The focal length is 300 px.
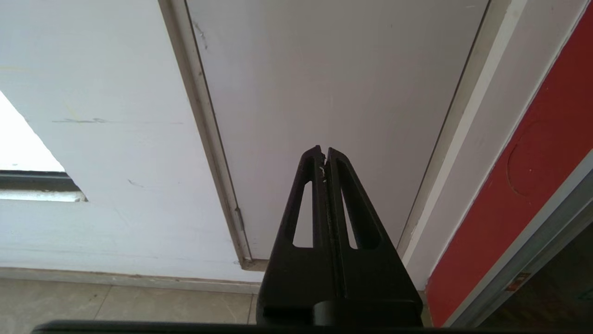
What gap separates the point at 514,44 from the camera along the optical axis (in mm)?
487

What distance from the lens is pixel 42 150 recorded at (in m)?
0.842

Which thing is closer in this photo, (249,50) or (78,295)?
(249,50)

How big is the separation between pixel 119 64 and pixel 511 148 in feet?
2.538

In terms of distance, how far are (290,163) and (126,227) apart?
59.2 cm

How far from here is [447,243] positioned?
86.5 cm

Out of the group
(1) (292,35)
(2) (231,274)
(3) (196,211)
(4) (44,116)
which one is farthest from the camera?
(2) (231,274)

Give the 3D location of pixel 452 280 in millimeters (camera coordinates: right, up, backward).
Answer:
(428, -311, -834)

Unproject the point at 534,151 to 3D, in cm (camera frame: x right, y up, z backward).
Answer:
(42.1, 3.1, -53.7)

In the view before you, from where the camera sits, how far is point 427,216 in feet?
2.646

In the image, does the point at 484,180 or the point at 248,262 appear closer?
the point at 484,180

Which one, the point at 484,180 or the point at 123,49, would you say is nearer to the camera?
the point at 123,49

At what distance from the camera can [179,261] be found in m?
1.070

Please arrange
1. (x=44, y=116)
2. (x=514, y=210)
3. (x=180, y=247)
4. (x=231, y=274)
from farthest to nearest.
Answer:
(x=231, y=274) > (x=180, y=247) > (x=44, y=116) > (x=514, y=210)

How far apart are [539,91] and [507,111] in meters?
0.057

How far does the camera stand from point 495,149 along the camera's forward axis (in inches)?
24.76

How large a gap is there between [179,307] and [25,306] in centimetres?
63.0

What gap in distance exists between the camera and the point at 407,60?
547mm

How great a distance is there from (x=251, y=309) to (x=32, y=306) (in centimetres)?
88.6

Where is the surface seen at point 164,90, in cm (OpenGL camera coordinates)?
(-26.3, 15.3, -58.8)

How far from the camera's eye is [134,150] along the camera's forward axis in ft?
2.314

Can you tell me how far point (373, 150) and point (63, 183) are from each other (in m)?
0.900

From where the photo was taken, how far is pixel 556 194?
0.482 meters
